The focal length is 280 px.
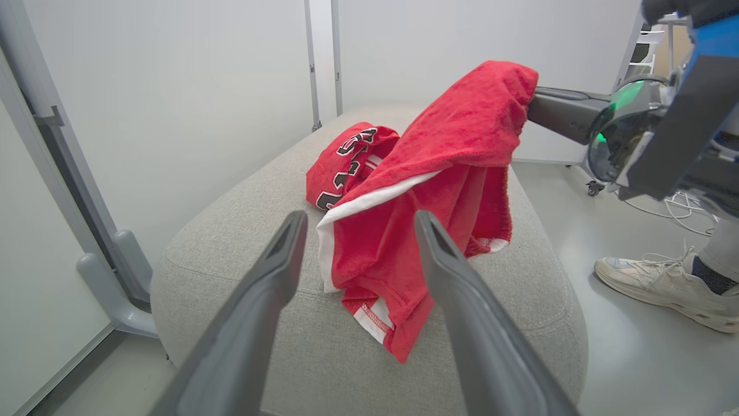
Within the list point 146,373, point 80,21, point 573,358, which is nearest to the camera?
point 573,358

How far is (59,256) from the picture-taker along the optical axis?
1.527 ft

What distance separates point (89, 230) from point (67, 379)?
1.055ft

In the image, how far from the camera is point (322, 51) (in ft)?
4.335

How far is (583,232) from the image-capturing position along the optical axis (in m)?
0.961

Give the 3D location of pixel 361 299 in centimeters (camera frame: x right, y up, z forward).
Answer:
(-0.9, -10.1, 28.4)

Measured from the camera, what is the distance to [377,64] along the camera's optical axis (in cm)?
128.6

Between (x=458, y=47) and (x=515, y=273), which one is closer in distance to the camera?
(x=515, y=273)

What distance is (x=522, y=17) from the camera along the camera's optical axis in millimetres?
1044

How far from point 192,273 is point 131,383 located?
423mm

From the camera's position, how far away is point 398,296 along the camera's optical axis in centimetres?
23.7

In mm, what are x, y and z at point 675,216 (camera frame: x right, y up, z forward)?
(1157, -70, 1015)

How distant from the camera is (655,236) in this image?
3.128 ft

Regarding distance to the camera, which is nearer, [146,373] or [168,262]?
[168,262]

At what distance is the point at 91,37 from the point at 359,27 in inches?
39.36

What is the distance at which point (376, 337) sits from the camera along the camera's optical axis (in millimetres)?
277

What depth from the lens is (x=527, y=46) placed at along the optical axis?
1.084 meters

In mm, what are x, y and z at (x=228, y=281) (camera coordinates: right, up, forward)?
(-166, -97, 328)

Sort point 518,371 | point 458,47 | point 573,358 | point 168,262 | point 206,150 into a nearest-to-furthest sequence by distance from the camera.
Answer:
1. point 518,371
2. point 573,358
3. point 168,262
4. point 206,150
5. point 458,47

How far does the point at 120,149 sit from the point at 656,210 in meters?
1.776

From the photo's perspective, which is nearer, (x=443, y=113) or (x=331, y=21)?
(x=443, y=113)

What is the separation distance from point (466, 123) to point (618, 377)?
0.682 metres

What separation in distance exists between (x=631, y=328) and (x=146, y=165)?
3.825 feet
